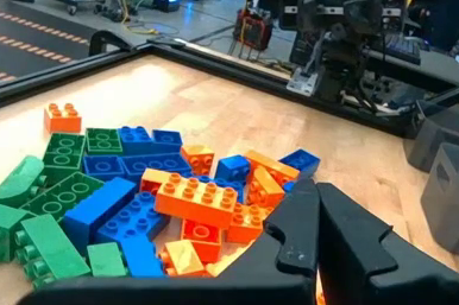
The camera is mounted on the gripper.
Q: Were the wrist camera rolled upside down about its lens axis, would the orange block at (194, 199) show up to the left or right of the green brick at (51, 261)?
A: Left
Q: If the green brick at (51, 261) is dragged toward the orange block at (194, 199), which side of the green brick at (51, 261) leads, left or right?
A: Right
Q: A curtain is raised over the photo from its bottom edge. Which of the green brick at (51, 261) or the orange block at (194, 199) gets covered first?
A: The green brick
